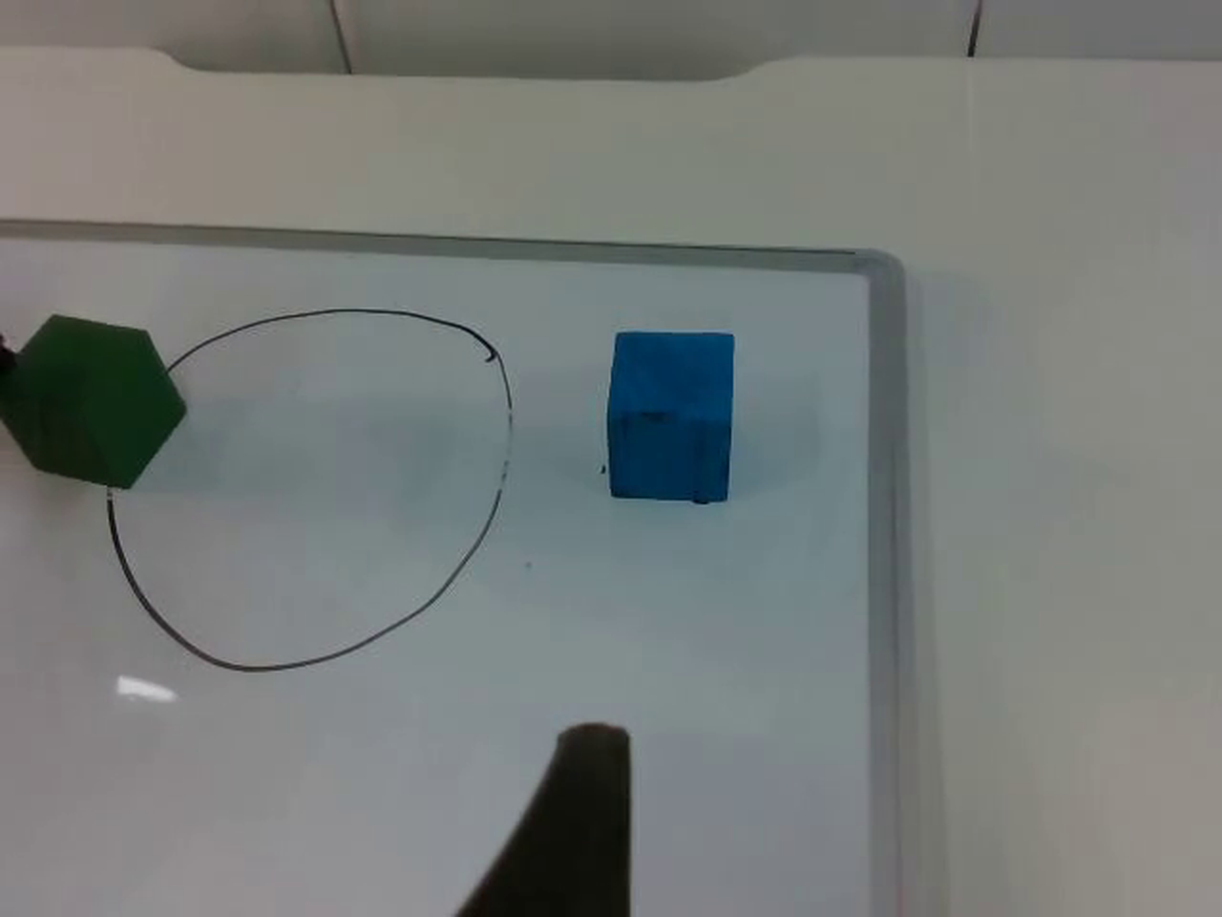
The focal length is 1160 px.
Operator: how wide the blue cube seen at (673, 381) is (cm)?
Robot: 4.6 cm
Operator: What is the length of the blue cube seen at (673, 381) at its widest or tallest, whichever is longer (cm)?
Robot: 6.7 cm
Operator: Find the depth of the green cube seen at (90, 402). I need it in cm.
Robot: 46.5 cm
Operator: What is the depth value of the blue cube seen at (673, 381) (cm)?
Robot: 44.7 cm
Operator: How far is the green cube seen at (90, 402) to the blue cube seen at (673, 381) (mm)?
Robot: 230 mm
